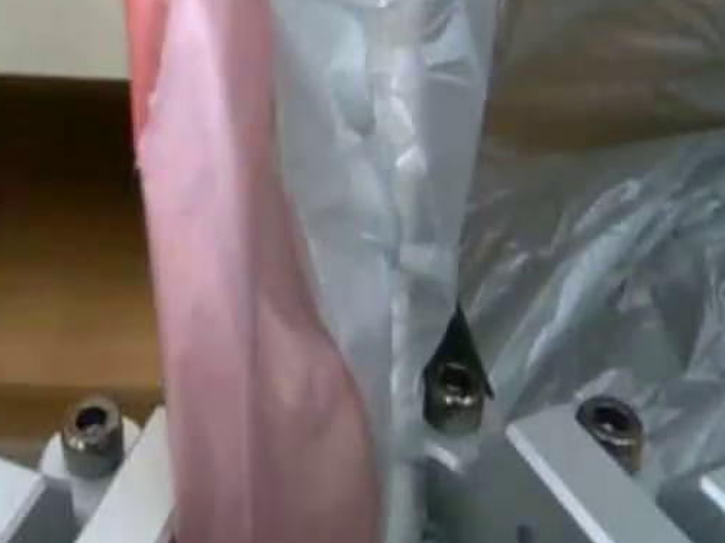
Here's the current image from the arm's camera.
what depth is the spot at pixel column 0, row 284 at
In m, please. About 0.548 m.
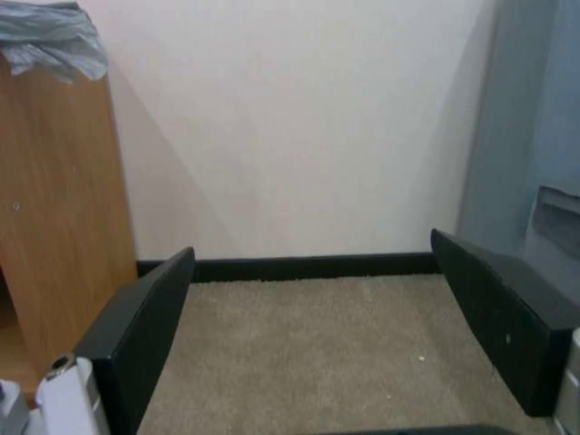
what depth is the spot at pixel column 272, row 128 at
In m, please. About 0.671 m.
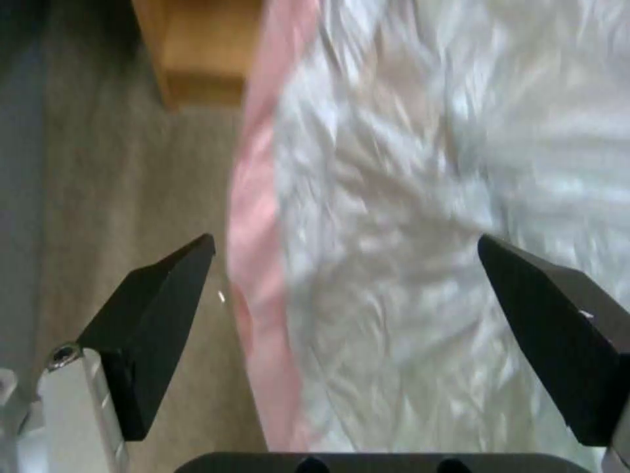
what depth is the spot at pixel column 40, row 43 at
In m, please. About 0.477 m.
